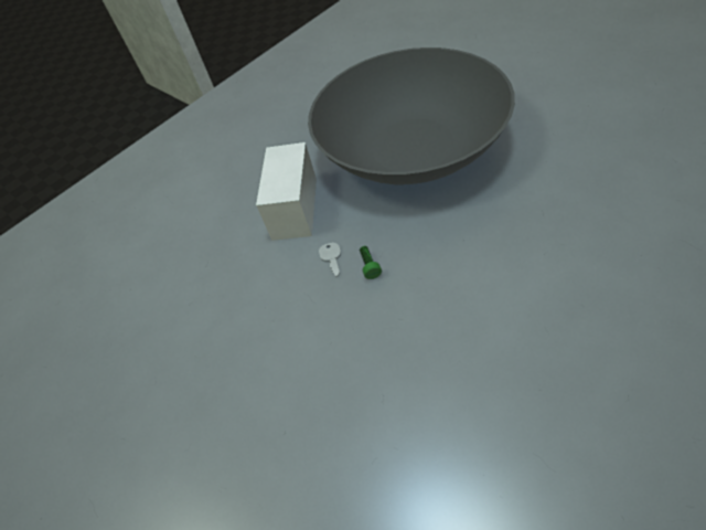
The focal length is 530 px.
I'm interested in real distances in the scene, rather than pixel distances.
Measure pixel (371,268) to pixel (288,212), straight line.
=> about 89 millimetres
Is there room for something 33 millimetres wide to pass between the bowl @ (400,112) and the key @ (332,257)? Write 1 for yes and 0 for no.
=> 1
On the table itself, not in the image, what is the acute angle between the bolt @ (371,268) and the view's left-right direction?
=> about 74°
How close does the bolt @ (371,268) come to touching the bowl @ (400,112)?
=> about 58 millimetres
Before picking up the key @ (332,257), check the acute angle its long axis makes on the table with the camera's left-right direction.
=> about 77°
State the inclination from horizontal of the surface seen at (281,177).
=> about 0°
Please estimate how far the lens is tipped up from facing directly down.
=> about 40°
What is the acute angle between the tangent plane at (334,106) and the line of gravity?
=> about 34°
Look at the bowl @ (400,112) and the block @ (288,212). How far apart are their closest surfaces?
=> about 8 millimetres
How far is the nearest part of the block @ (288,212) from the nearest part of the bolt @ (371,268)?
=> about 53 millimetres
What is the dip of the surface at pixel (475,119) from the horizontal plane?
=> about 39°
